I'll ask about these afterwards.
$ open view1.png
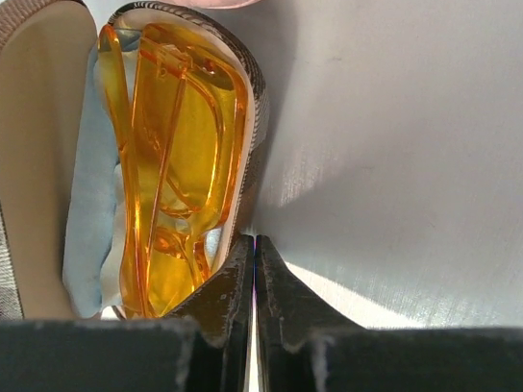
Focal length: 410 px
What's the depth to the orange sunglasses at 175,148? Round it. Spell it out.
five inches

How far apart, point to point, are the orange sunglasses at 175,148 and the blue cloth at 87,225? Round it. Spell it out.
two inches

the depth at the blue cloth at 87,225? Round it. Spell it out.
six inches

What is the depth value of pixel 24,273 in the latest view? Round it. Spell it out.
five inches

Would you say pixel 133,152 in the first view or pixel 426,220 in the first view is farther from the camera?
pixel 133,152 in the first view

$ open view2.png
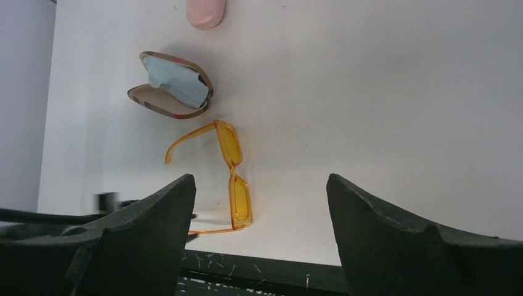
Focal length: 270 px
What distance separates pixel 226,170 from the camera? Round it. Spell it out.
fifteen inches

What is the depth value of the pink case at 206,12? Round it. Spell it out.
sixteen inches

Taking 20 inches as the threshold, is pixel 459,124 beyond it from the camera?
no

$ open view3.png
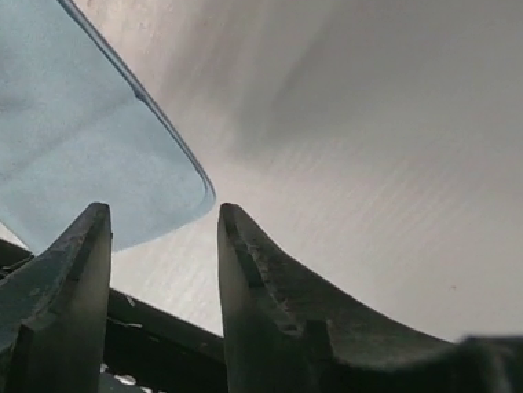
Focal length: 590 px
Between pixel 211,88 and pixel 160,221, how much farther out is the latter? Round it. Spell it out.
one inch

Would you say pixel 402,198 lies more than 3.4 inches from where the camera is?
yes

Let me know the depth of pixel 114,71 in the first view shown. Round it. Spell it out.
five inches

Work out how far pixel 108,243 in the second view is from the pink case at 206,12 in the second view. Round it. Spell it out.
sixteen inches

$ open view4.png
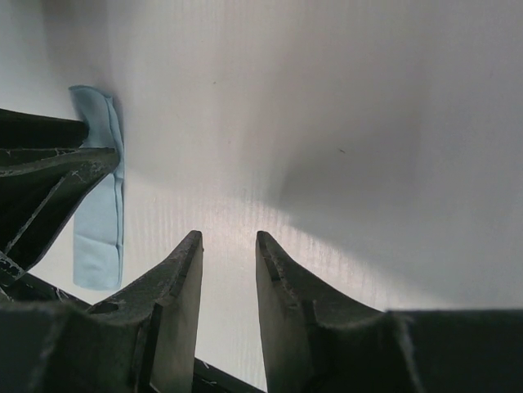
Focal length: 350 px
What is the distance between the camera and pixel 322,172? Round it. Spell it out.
six inches

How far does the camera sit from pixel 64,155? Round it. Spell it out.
six inches

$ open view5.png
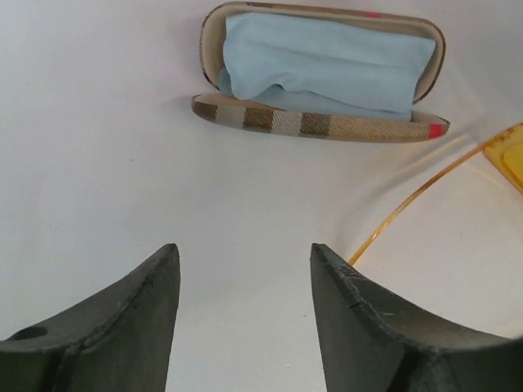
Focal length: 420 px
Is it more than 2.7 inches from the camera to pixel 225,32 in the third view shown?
yes

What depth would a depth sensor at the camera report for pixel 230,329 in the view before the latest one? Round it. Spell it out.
eight inches

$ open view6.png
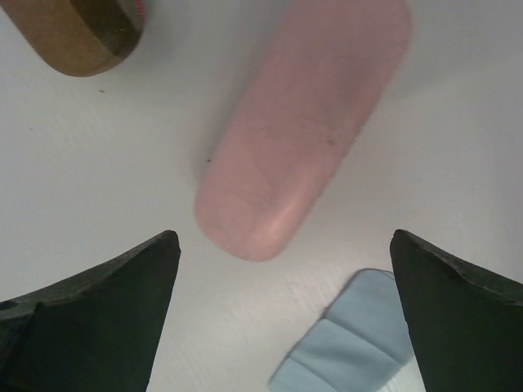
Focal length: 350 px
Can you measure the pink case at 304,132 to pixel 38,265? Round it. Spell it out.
nine inches

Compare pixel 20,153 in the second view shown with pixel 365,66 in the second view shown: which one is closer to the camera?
pixel 365,66 in the second view shown

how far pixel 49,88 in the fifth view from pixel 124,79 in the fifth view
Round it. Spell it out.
two inches

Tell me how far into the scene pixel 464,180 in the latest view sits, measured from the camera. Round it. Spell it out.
eight inches

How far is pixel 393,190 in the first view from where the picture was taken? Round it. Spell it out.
four inches

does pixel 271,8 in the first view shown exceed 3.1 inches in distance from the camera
yes

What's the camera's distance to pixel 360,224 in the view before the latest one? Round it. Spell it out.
eleven inches

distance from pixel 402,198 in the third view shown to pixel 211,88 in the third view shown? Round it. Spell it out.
two inches

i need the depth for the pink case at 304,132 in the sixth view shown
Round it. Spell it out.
seven inches

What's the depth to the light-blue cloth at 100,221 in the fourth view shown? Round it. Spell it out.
nine inches

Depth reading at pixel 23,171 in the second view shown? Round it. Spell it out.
twenty-eight inches

